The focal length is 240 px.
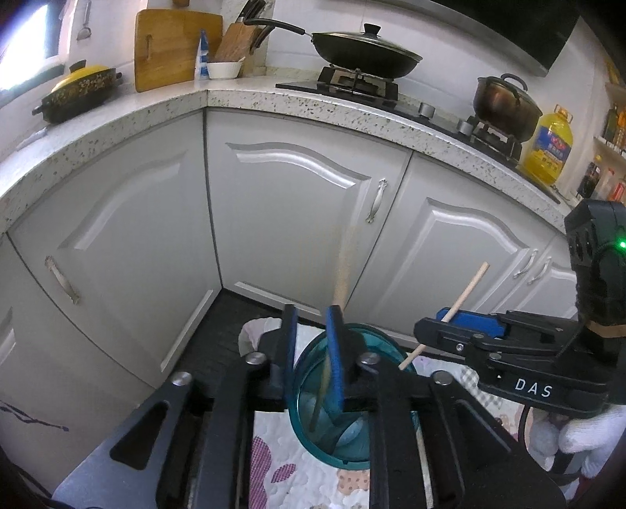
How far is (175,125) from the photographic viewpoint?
0.370 meters

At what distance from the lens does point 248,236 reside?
662 millimetres

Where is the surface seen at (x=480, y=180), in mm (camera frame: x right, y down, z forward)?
(335, -148, 368)

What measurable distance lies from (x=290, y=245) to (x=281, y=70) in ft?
2.458

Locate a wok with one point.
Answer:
(367,50)

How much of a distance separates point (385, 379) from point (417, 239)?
0.498m

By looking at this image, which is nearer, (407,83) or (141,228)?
(141,228)

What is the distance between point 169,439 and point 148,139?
0.448 meters

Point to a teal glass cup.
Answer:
(354,450)

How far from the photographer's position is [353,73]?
18.88 inches

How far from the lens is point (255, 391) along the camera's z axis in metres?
0.071

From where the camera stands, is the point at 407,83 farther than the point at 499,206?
Yes

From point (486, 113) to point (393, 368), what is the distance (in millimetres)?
749

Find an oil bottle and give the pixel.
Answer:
(548, 148)

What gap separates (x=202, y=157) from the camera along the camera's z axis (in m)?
0.508

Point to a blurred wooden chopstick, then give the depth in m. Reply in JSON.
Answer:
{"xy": [342, 270], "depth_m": 0.643}

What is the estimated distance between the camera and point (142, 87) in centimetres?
42.3

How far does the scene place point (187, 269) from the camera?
0.613 m

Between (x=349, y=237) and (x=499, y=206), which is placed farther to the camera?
(x=349, y=237)

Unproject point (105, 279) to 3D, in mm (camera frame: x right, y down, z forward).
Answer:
(-368, 42, 319)

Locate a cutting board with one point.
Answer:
[168, 50]

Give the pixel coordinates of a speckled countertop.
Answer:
(117, 117)

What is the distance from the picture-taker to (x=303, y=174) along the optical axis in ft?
1.593
